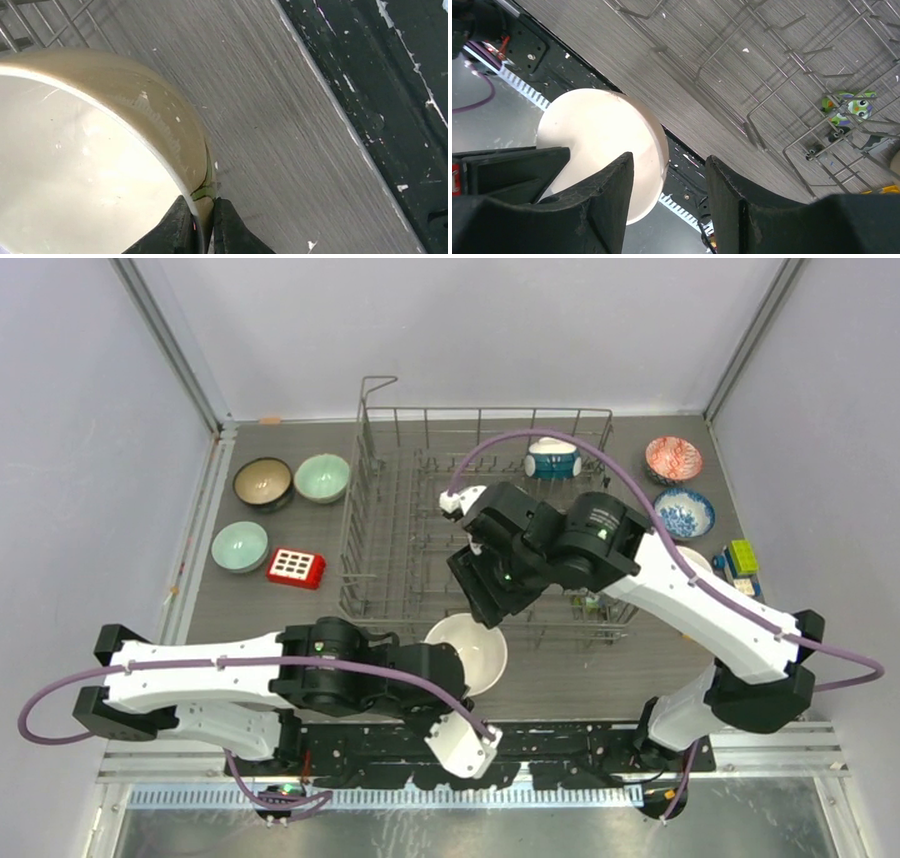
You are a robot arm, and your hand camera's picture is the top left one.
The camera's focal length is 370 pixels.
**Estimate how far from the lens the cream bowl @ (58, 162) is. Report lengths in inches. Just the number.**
7.2

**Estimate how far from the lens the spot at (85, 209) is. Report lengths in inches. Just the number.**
7.3

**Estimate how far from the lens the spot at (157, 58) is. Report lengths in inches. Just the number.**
15.3

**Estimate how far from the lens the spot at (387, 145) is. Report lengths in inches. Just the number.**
13.0

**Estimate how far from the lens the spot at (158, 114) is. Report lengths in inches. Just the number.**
4.9

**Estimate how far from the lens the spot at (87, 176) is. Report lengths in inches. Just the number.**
7.4

